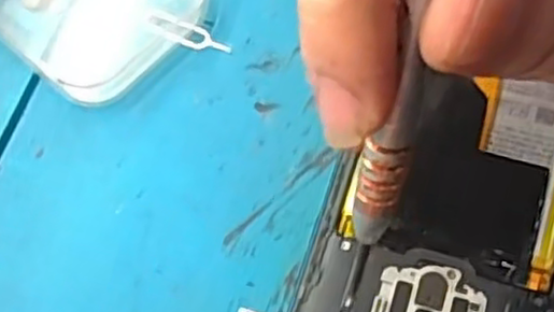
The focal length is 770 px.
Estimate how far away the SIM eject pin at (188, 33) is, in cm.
25.4
